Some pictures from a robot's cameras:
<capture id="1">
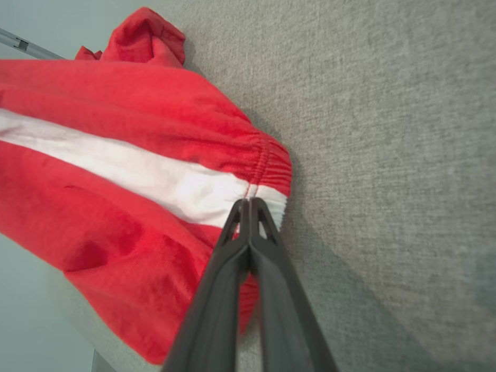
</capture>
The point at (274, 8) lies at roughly 13.8 centimetres from the camera.
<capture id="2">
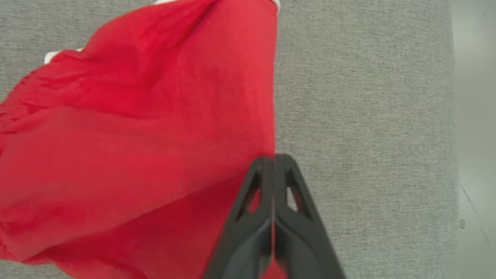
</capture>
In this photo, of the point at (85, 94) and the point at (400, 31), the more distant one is the point at (400, 31).
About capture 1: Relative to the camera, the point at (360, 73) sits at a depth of 10.0 centimetres.
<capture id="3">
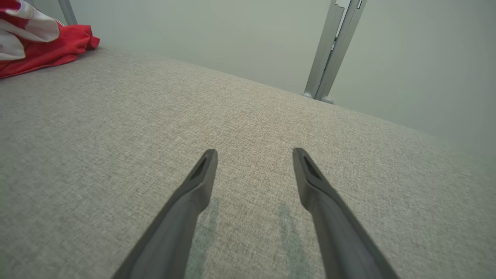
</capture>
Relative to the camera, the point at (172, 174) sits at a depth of 13.1 centimetres.
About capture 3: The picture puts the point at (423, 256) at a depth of 10.8 centimetres.
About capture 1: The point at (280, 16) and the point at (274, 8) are 0.9 centimetres apart.
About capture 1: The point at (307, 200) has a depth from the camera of 10.7 centimetres.
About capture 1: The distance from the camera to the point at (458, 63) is 8.0 centimetres.
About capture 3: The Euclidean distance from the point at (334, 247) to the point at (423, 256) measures 9.6 centimetres.
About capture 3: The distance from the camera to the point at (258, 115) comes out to 19.7 centimetres.
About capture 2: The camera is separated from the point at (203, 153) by 14.1 centimetres.
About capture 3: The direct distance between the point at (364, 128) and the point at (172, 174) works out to 19.8 centimetres.
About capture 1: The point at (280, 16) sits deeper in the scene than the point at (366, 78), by 3.5 centimetres.
